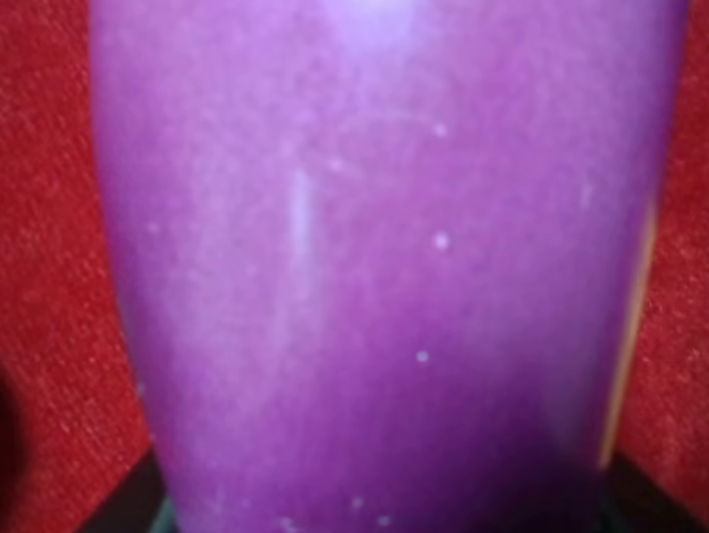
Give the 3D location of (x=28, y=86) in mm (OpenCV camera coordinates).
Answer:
(-77, -43, 225)

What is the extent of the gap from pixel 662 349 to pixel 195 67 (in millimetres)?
188

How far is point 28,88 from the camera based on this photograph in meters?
0.225

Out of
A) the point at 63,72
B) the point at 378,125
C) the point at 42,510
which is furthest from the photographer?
the point at 42,510

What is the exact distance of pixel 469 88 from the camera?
0.060m

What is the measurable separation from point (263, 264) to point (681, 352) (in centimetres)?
18.5

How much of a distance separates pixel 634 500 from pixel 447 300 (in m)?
0.034

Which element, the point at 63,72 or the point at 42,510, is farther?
the point at 42,510

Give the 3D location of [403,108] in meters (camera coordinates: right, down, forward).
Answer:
(0.003, -0.010, 0.060)

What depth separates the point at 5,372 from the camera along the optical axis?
0.784ft

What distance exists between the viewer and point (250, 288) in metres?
0.065

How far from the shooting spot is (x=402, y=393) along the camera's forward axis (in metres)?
0.066

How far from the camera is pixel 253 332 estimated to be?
0.217 ft

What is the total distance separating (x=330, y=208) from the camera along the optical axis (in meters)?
0.062

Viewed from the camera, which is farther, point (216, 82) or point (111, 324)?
point (111, 324)

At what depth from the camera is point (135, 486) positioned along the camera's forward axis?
0.285ft

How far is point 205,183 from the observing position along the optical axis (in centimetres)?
6.5

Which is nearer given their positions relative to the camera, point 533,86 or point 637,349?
point 533,86

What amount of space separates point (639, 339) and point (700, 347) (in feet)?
0.047

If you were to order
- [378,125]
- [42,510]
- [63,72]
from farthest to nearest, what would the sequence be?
[42,510] → [63,72] → [378,125]

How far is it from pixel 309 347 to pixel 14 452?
20.0cm

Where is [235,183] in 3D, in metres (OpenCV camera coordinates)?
(-0.008, -0.006, 0.064)
